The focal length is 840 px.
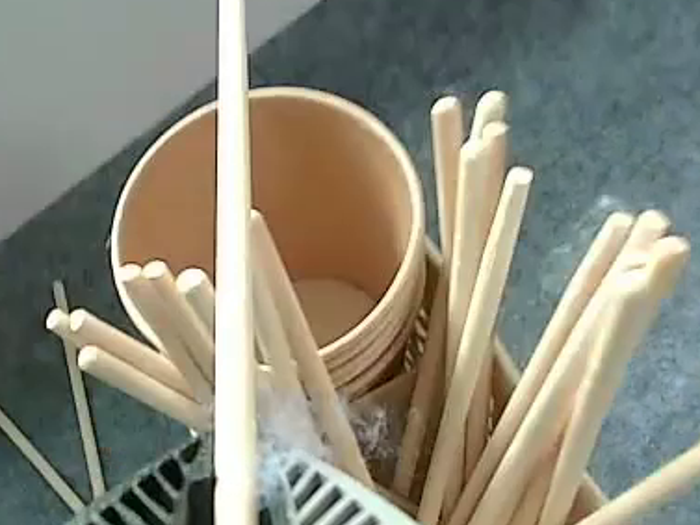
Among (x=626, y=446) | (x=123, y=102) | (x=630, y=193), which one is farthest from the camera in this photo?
(x=123, y=102)

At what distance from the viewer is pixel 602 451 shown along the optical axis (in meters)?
0.338

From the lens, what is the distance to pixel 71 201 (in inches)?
17.86

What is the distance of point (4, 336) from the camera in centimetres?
42.2

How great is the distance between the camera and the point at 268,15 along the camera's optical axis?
464 mm

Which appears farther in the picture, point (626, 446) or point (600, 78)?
point (600, 78)

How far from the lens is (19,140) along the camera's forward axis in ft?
1.367

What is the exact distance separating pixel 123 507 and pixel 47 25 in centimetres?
33.1

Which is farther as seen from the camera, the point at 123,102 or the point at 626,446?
the point at 123,102

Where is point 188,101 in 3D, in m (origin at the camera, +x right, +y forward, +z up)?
(-0.090, 0.468, 0.090)

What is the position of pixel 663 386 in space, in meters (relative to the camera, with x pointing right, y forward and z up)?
(0.125, 0.345, -0.050)

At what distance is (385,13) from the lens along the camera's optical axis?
0.468 metres

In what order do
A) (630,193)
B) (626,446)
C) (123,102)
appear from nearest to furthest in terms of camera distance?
(626,446), (630,193), (123,102)

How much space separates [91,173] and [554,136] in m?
0.243

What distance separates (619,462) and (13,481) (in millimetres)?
270

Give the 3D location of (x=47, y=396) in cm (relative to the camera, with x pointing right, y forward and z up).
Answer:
(-14.9, 40.0, -6.6)

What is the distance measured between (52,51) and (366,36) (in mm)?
165

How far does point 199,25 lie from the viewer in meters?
0.439

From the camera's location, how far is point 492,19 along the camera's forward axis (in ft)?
1.479

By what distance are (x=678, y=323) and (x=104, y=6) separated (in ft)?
0.958

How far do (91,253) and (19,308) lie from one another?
48 millimetres

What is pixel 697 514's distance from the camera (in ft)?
1.052
